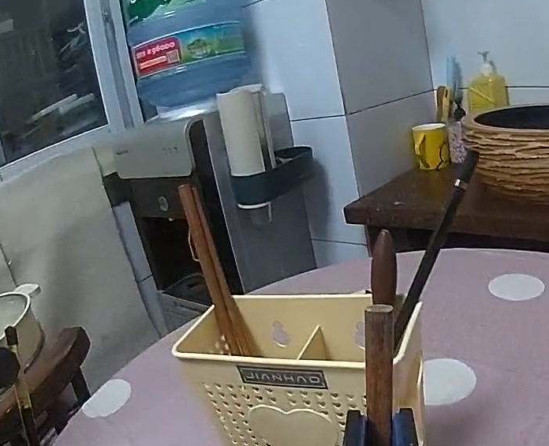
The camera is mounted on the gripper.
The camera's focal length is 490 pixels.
Work out how far point 87,264 is from the camera's viewpoint. Give it in millimetres. Roughly is fine. Answer in JSON.
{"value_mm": 1130}
Estimate the camera's range to point 446,12. Give it in millimetres. Roughly is fine. Answer in JSON.
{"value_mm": 1147}
For this image, is the camera closer to point 261,438 or not, when compared with point 183,293? Answer in JSON.
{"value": true}
